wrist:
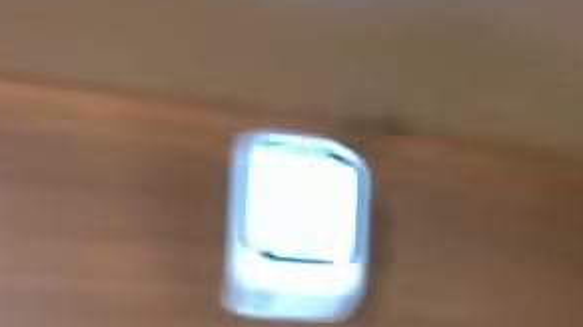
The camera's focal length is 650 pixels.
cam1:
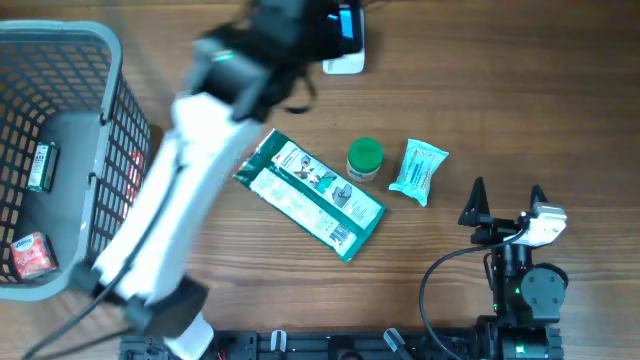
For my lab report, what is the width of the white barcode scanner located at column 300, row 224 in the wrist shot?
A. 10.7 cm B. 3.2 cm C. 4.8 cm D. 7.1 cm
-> A
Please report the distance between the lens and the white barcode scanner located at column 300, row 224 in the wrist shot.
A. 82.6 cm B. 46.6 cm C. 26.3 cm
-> B
